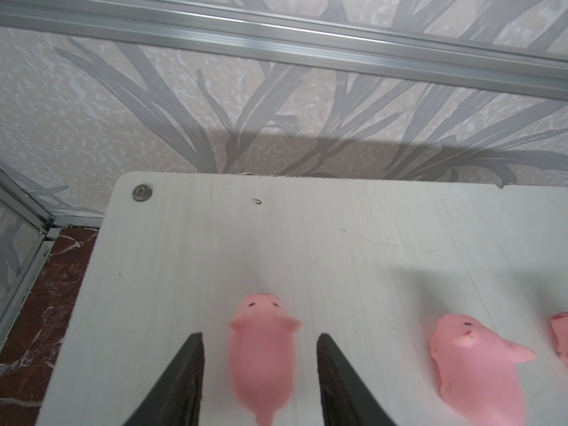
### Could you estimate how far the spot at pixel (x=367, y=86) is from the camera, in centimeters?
approx. 31.3 centimeters

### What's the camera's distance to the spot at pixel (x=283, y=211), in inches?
approx. 6.6 inches

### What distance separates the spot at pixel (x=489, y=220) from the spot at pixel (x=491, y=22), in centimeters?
approx. 20.9 centimeters

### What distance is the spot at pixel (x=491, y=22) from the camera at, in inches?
approx. 10.5 inches

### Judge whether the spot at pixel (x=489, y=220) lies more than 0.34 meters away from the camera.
no

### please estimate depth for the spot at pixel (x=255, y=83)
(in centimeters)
approx. 29.6 centimeters

